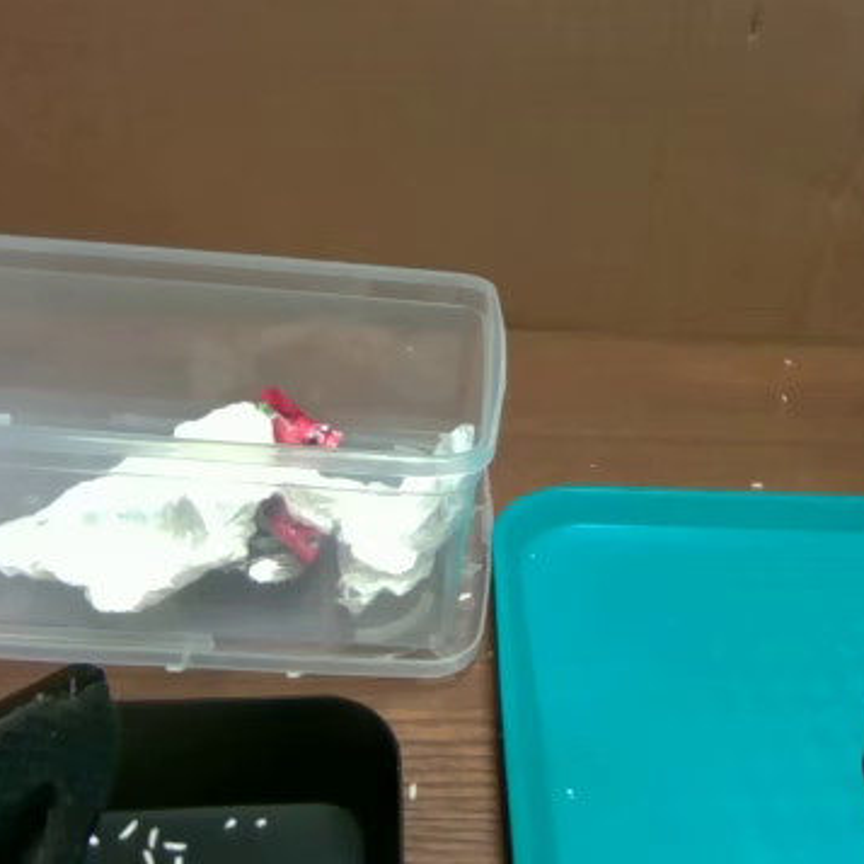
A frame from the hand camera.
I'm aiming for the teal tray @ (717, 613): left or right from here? Right for the teal tray.
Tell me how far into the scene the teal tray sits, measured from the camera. It's 35.3 cm away.
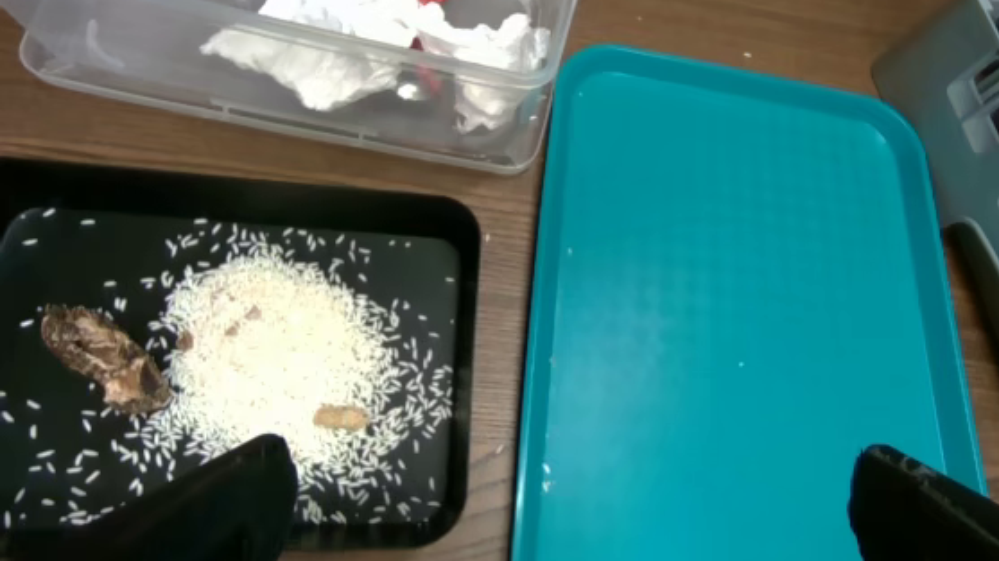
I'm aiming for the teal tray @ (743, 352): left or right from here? Right for the teal tray @ (743, 352).
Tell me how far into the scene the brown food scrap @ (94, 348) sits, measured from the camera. It's 28.4 cm away.
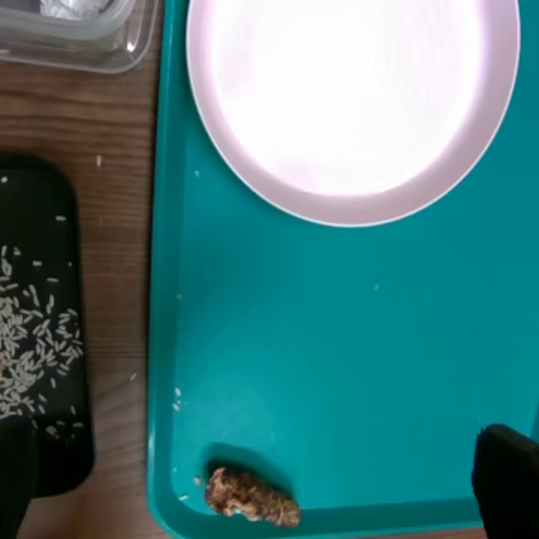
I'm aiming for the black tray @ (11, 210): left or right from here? Left for the black tray @ (11, 210).
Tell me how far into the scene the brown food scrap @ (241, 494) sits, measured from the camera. It's 30.6 cm away.
